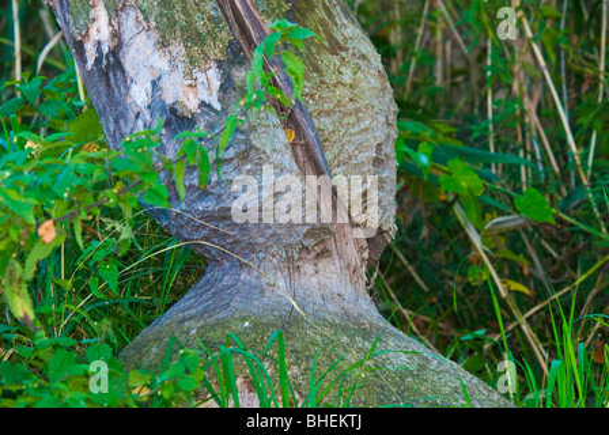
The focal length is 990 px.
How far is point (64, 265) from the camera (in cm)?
187.7
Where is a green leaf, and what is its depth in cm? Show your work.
Pixel: (294, 72)
Edges: (288, 52), (301, 98)
Apparent size = √((301 - 288)² + (98 - 52)²) = 48 px
True size ≈ 7.1 cm
Distance from the camera = focal length · true size / apparent size = 990 · 7.1 / 48 = 146.4 cm
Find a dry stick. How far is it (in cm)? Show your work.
Pixel: (502, 288)
Edges: (456, 203), (547, 374)
Apparent size = √((547 - 456)² + (374 - 203)²) = 194 px
True size ≈ 45.2 cm
Distance from the camera = focal length · true size / apparent size = 990 · 45.2 / 194 = 230.7 cm
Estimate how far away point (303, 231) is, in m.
1.654
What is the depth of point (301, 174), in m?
1.647
